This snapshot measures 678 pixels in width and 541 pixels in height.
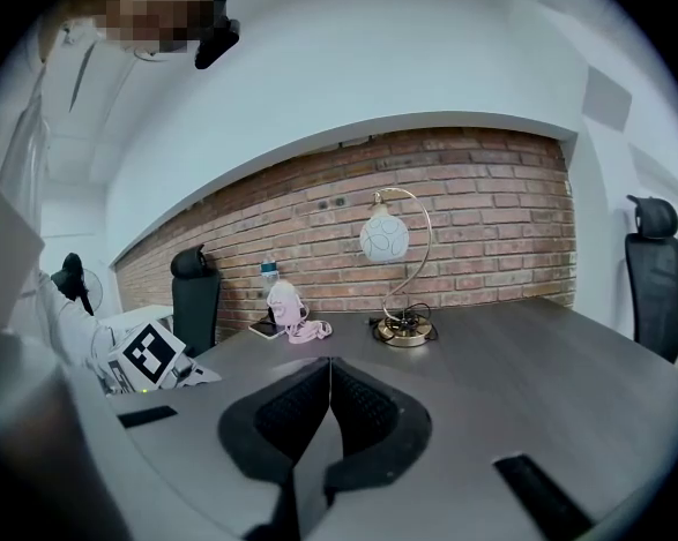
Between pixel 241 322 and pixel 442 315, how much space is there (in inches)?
37.66

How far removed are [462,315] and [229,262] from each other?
41.96 inches

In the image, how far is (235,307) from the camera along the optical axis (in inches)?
34.10

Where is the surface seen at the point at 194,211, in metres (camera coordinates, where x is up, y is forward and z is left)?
(0.375, 0.879, 0.911)

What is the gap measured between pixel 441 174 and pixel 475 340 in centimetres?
55.1

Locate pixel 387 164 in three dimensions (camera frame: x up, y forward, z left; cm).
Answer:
(39.5, 57.8, -18.1)

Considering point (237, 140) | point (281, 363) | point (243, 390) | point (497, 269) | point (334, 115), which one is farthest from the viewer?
point (237, 140)

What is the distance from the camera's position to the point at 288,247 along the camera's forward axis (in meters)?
0.728

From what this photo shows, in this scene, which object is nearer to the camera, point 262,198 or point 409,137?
point 409,137

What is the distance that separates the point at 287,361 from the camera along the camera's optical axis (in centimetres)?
39.9

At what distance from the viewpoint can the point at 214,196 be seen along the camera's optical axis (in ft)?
2.677

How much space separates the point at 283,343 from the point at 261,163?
0.696 m

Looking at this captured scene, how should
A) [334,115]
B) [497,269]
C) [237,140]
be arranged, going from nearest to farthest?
1. [334,115]
2. [497,269]
3. [237,140]

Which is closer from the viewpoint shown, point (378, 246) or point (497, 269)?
point (378, 246)

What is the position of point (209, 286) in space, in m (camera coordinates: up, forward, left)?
(-0.080, 0.741, 0.639)

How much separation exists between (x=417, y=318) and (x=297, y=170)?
28.40 inches

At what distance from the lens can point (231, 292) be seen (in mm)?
859

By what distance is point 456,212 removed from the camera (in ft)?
1.766

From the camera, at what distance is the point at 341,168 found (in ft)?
2.048

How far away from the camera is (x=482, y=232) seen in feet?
1.709

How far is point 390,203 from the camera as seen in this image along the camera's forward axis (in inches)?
23.53

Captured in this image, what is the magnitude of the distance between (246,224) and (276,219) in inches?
7.17

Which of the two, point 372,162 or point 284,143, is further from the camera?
point 372,162
